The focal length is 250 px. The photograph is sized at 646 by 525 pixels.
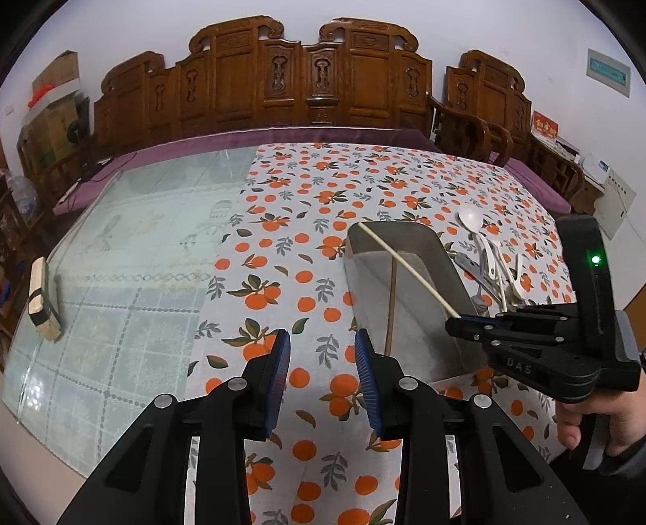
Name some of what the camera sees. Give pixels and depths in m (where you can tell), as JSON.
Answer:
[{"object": "pale chopstick", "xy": [410, 268]}, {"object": "small block", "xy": [40, 297]}, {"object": "tray", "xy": [446, 257], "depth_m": 0.283}]

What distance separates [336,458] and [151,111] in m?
1.70

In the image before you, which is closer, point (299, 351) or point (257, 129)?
point (299, 351)

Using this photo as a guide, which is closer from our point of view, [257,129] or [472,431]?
[472,431]

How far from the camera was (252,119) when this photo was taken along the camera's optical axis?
3.701 ft

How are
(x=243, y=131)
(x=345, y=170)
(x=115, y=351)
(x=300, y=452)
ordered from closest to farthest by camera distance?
(x=300, y=452), (x=115, y=351), (x=345, y=170), (x=243, y=131)

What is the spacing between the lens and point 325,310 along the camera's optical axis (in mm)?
286

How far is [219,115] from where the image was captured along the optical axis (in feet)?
3.60

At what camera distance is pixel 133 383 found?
205 mm

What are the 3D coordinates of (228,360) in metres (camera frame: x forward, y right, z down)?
(0.237, -0.100, 0.103)

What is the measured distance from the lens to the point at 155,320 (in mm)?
268

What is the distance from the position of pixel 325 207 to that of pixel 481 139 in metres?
0.74

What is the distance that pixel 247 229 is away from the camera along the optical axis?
38.1 cm

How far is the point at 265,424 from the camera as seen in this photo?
6.6 cm

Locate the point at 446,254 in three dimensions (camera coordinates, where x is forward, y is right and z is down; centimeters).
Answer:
(28.3, 15.3, -1.1)

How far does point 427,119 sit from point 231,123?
105.5cm

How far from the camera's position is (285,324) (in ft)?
0.89

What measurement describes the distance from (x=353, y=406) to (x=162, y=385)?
207mm
